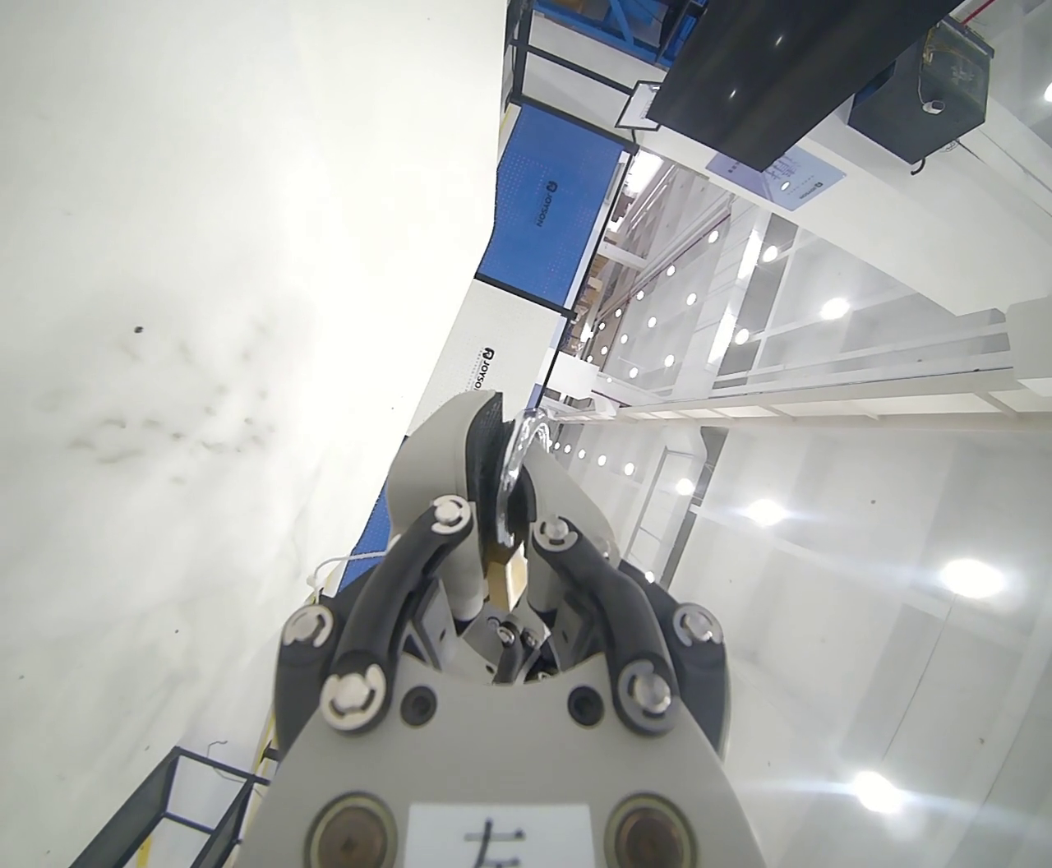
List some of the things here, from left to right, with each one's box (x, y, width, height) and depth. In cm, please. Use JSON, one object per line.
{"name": "white partition panel", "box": [408, 280, 155, 153], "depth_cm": 325.7}
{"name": "blue partition panel", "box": [478, 105, 145, 201], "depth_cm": 319.0}

